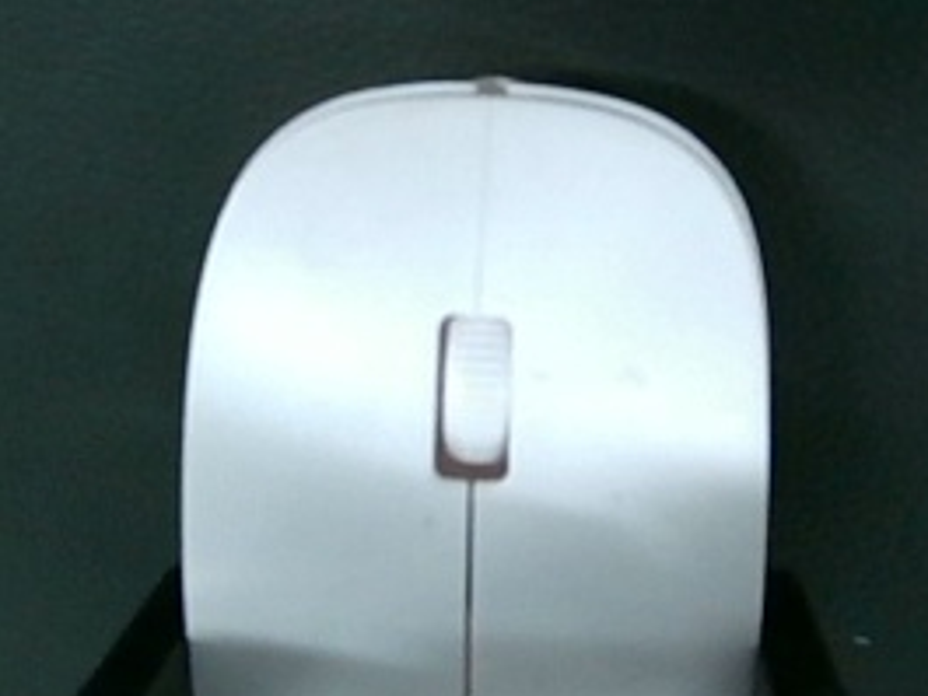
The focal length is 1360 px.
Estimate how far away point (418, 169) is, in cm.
13.5
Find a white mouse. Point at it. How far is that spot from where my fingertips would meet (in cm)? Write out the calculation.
Where the fingertips would meet: at (479, 681), depth ≈ 16.4 cm
White mouse: at (478, 442), depth ≈ 13.7 cm
Ahead = object depth - fingertip depth = 13.7 - 16.4 = -2.7 cm
Right of the fingertips ≈ 0.2 cm
Down from the fingertips ≈ -3.5 cm
Distance = √(ahead² + right² + down²) = √((-2.7)² + 0.2² + (-3.5)²) = 4.4 cm
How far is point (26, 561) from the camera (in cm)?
18.1
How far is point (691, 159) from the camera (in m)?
0.134
